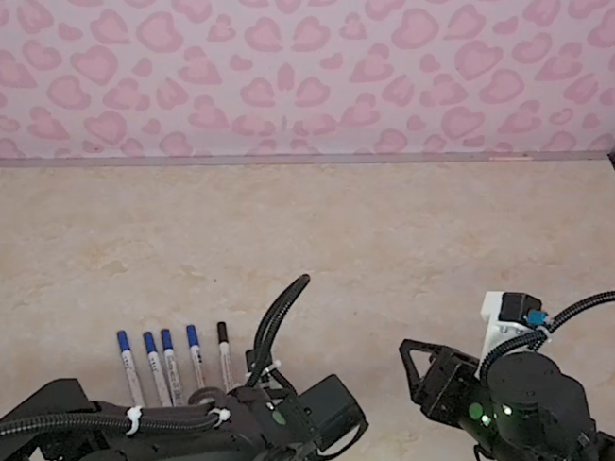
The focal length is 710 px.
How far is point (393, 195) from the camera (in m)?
1.20
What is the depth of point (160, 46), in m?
1.09
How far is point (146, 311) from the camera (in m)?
1.05
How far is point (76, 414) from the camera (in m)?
0.52
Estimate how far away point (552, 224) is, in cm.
115.0
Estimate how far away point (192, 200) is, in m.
1.18
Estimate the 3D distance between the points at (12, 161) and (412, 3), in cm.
73.1
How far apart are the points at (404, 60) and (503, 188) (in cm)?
28.6
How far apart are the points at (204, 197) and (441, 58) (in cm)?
44.3
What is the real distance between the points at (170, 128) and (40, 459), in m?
0.78
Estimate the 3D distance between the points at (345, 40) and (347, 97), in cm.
11.4
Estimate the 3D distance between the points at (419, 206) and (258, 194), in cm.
27.0
